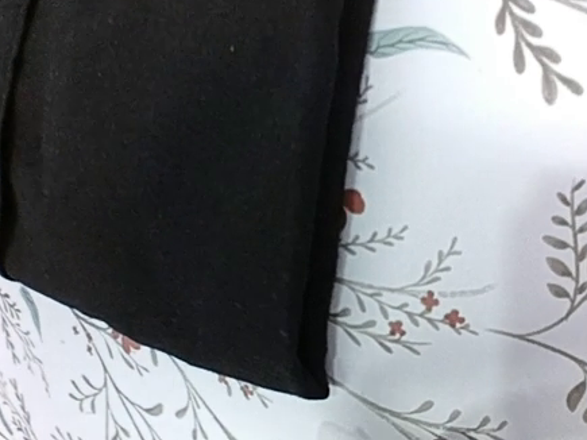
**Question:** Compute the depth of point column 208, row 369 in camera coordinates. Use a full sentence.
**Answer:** Seen from the camera, point column 208, row 369 lies at a depth of 115 millimeters.

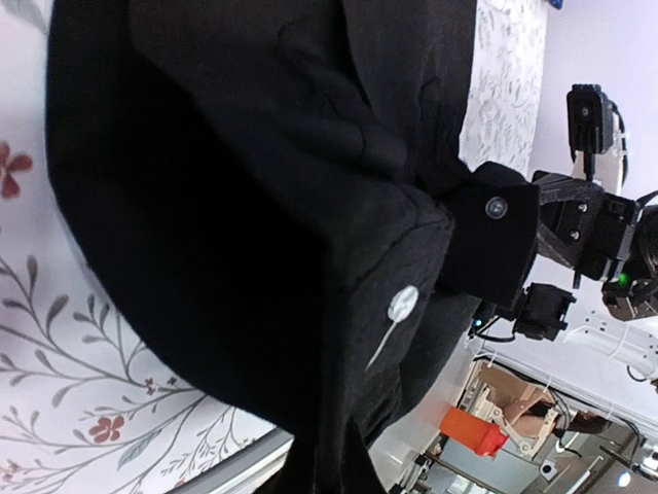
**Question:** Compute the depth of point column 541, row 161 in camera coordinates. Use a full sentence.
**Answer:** Seen from the camera, point column 541, row 161 lies at a depth of 593 millimeters.

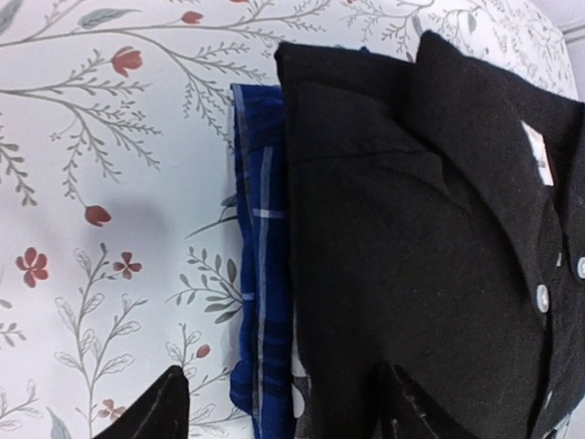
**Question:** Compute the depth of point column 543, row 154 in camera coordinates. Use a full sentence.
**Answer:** Seen from the camera, point column 543, row 154 lies at a depth of 135 millimeters.

